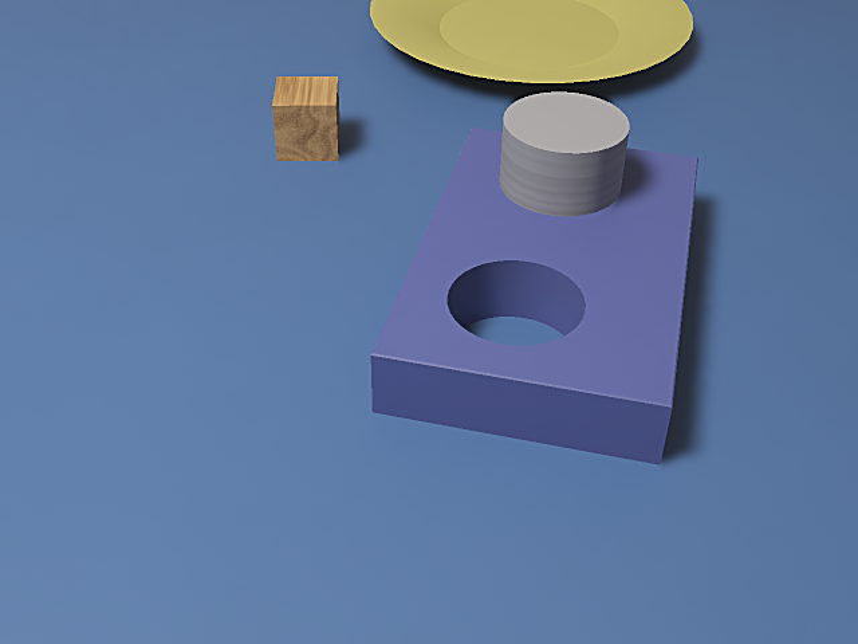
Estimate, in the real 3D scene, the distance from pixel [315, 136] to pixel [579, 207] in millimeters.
132
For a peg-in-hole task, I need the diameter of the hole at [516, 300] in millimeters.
46
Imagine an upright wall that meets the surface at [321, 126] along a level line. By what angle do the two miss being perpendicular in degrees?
90
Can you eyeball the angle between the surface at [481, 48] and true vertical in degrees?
90
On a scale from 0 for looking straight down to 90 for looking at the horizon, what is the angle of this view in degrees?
51
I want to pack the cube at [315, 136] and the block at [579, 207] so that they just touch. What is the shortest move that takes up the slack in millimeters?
59
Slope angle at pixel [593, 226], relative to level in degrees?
0
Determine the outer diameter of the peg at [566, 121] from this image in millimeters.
47
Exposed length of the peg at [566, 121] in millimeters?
27
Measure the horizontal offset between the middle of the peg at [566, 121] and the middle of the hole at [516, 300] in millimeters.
77
